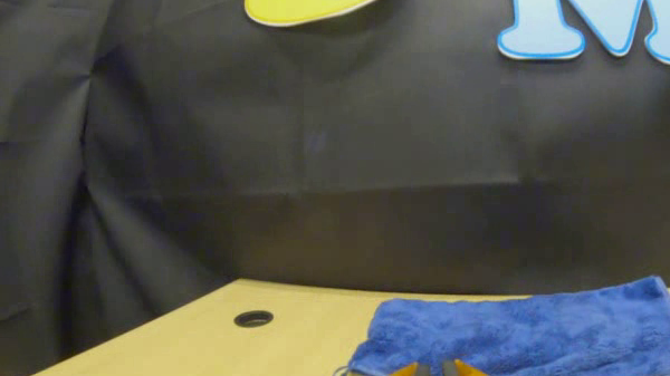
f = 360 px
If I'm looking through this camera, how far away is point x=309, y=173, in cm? 58.6 cm
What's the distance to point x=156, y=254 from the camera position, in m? 0.717 m
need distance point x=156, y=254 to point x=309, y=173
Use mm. 424 mm
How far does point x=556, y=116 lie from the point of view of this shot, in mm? 423 mm
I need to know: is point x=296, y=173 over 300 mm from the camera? yes
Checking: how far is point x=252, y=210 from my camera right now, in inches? 25.4 in
